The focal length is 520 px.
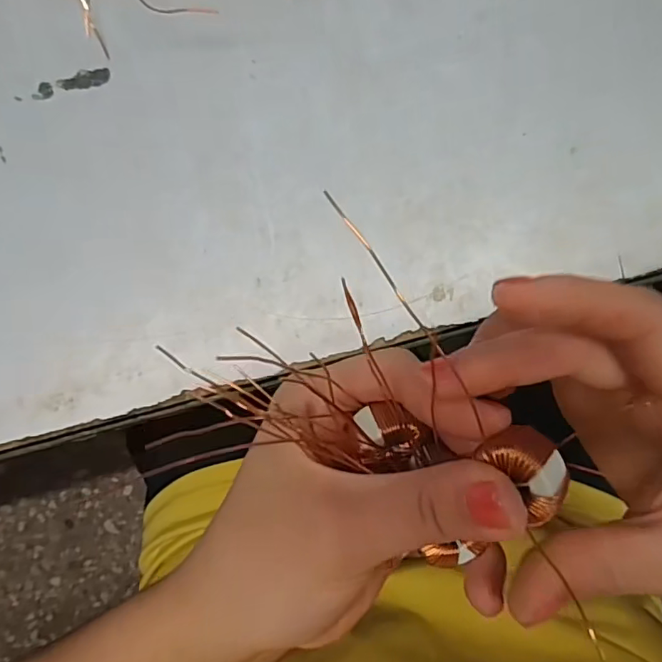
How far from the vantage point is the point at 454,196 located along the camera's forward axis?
0.745 ft

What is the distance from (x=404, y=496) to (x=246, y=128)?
175 mm

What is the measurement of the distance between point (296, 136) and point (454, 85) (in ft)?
0.254

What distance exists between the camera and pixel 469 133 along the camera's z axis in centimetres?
22.8

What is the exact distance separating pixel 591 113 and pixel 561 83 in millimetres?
20

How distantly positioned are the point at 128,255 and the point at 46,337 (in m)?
0.047

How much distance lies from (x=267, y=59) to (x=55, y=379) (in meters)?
0.167

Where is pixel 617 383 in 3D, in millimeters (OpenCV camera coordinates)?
(86, 15, 149)

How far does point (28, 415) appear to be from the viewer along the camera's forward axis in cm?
22.8

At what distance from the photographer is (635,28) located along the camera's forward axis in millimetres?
226

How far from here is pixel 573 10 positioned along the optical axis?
0.229 metres

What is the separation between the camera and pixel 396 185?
0.756ft

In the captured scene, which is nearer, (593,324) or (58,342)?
(593,324)

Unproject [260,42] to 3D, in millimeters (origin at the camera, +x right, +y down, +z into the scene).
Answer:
(-32, -133, 235)

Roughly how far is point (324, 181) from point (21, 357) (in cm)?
14.6

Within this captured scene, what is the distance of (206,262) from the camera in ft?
0.757

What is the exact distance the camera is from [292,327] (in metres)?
0.226

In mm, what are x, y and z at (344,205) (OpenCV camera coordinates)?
(7, -57, 231)

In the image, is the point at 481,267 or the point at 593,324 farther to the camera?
the point at 481,267

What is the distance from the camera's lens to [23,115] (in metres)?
0.239

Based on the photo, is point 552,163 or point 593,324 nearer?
point 593,324
